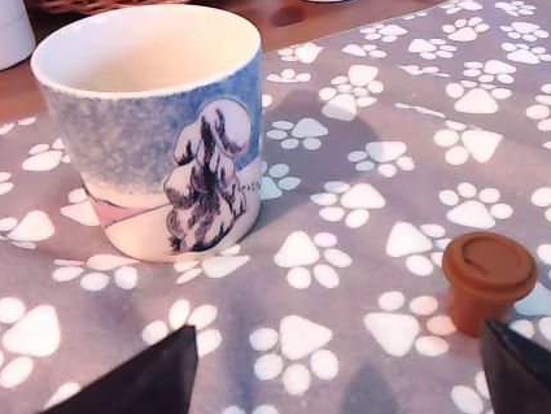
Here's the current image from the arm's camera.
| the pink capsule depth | not in view |
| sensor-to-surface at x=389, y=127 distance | 29.8 cm |
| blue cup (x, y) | x=153, y=126 |
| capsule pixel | x=488, y=279 |
